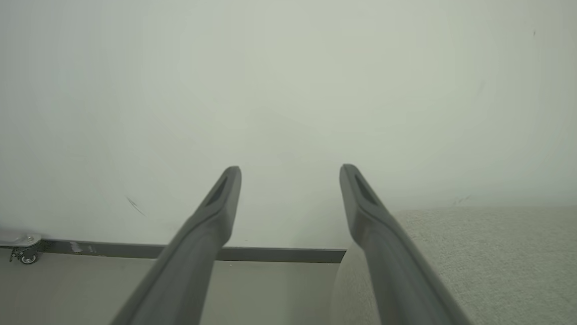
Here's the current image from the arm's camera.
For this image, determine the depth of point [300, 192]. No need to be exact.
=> roughly 59 cm
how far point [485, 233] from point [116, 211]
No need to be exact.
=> roughly 75 cm
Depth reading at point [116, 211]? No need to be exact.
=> roughly 61 cm
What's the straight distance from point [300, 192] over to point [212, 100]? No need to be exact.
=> roughly 28 cm
